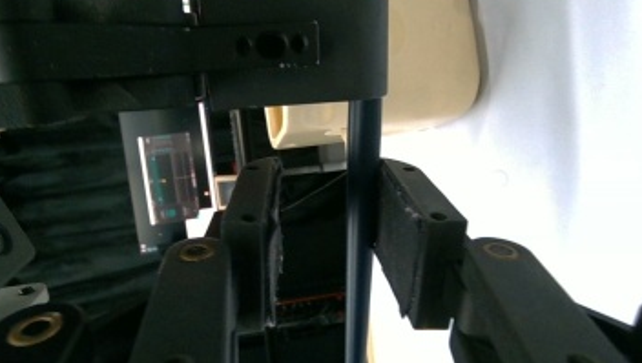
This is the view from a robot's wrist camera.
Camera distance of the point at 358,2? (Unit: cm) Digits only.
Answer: 7.8
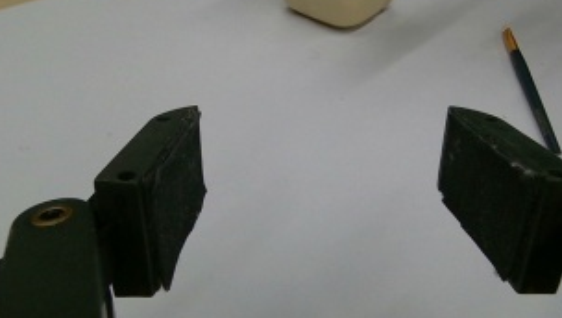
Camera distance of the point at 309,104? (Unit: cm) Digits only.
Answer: 26.2
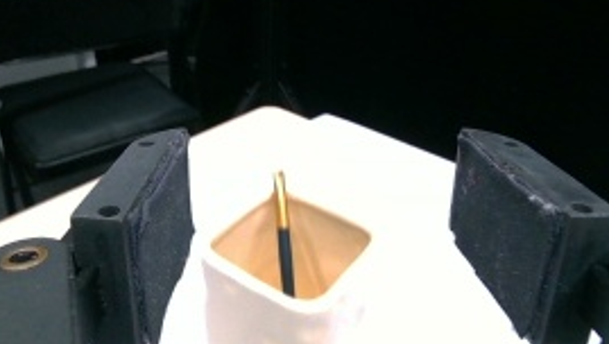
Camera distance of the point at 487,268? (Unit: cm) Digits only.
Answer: 9.7
